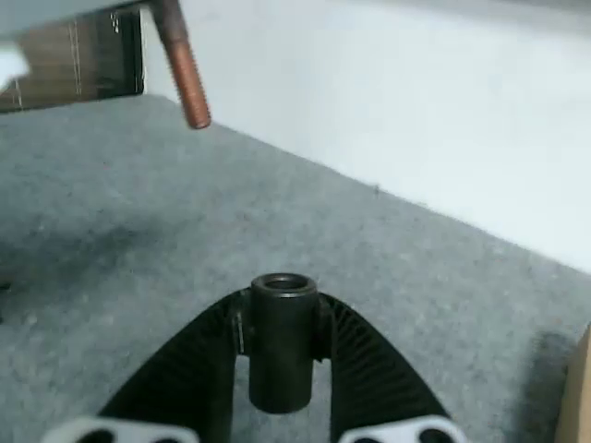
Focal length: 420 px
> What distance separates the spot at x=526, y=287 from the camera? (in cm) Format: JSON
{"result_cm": 37.9}
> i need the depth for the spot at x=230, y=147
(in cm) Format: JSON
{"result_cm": 57.9}
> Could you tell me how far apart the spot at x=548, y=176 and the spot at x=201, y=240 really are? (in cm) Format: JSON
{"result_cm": 33.8}
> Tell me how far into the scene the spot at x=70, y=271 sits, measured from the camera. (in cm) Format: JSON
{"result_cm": 31.2}
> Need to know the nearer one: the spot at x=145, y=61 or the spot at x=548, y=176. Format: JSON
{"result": "spot at x=548, y=176"}
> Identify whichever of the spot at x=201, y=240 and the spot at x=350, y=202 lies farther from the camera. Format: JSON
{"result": "spot at x=350, y=202"}
